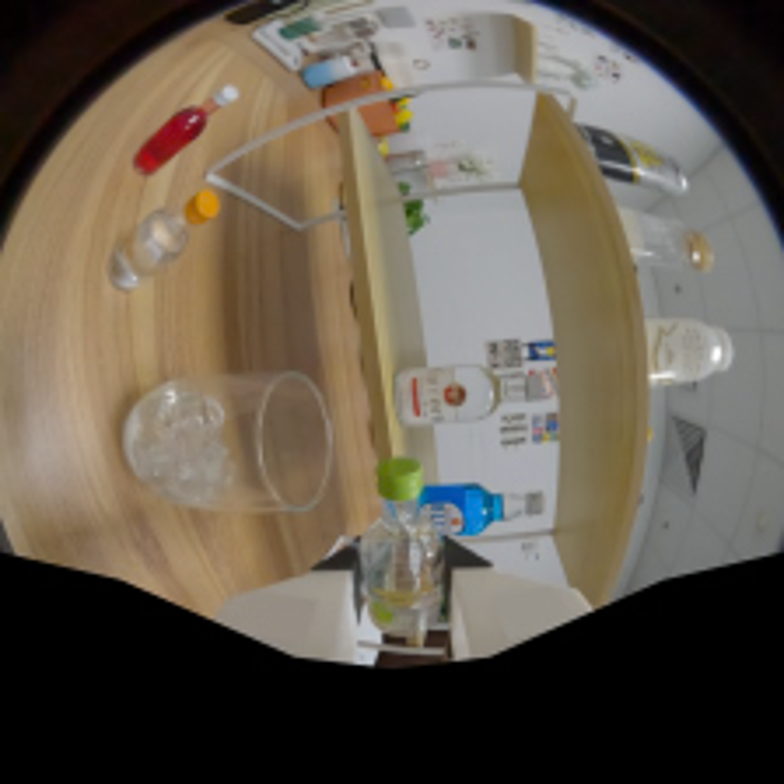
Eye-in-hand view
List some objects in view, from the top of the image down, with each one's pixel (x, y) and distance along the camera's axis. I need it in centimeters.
green plant: [474, 166]; 107.5 cm
green plant: [414, 211]; 121.0 cm
wooden shelf: [596, 309]; 19.1 cm
wooden shelf: [390, 320]; 20.9 cm
white bottle: [453, 393]; 18.6 cm
clear glass with ice: [218, 442]; 10.3 cm
blue bottle: [460, 509]; 19.6 cm

